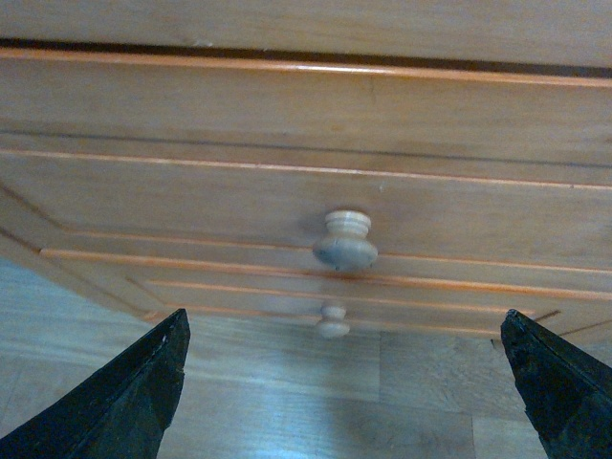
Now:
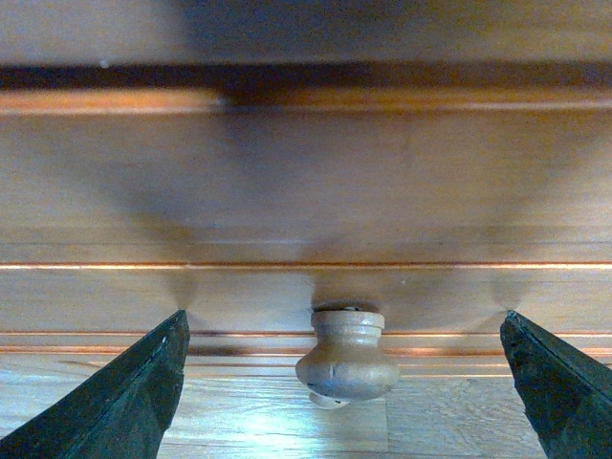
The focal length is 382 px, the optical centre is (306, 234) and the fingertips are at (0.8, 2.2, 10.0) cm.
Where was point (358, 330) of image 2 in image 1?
[352, 225]
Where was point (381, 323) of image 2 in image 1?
[368, 222]
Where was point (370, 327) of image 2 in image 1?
[360, 223]
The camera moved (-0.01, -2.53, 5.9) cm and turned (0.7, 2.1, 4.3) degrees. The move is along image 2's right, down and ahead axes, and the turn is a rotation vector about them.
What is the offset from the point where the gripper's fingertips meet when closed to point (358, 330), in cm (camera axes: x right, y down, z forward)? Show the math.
Same point in image 1: (352, 225)
Lens distortion: small
Without the rotation = (352, 225) rotated by (-0.7, -2.1, -4.3) degrees = (337, 227)
Disparity in y = 227 - 330 = -103 px
Pixels from centre = 227 - 234 = -7 px
Depth = (focal length * move down - pixels from centre * move ahead) / disparity = (382 * (-2.53) - (-7) * 5.9) / (-103) = (-966.46 - (-41.3)) / (-103) = -925.16 / (-103) = 9.0 cm
Right of the camera = (x - centre x) * depth / focal length = (358 - 306) * 9.0 / 382 = 1.2 cm
Down from the camera = (y - centre y) * depth / focal length = (330 - 234) * 9.0 / 382 = 2.3 cm
Offset = (right, down, depth) - fingertips = (1.2, 2.3, 9.0) - (0.8, 2.2, 10.0) = (0.4, 0.1, -1.0) cm
Between the fingers? yes
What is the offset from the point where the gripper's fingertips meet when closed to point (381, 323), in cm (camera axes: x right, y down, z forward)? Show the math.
Same point in image 1: (368, 222)
Lens distortion: small
Without the rotation = (368, 222) rotated by (-0.7, -2.1, -4.3) degrees = (353, 223)
Disparity in y = 223 - 323 = -100 px
Pixels from centre = 223 - 234 = -11 px
Depth = (focal length * move down - pixels from centre * move ahead) / disparity = (382 * (-2.53) - (-11) * 5.9) / (-100) = (-966.46 - (-64.9)) / (-100) = -901.56 / (-100) = 9.0 cm
Right of the camera = (x - centre x) * depth / focal length = (381 - 306) * 9.0 / 382 = 1.8 cm
Down from the camera = (y - centre y) * depth / focal length = (323 - 234) * 9.0 / 382 = 2.1 cm
Offset = (right, down, depth) - fingertips = (1.8, 2.1, 9.0) - (0.8, 2.2, 10.0) = (1.0, -0.1, -1.0) cm
Between the fingers? yes
